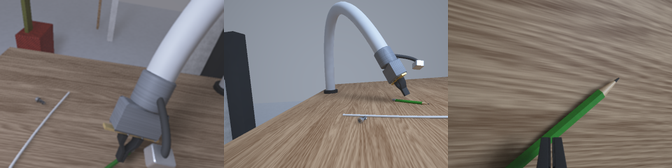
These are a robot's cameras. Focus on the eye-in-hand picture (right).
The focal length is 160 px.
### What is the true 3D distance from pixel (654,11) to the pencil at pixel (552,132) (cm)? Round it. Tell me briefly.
Roughly 15 centimeters.

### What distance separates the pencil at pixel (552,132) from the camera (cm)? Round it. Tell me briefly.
13 centimeters, roughly.

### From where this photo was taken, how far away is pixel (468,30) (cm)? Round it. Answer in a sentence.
I'd say 10 centimeters.

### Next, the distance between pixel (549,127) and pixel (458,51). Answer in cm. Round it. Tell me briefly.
Close to 9 centimeters.

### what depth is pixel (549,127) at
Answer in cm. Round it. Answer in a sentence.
The camera is 14 centimeters from pixel (549,127).

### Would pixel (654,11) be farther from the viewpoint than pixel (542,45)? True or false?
True

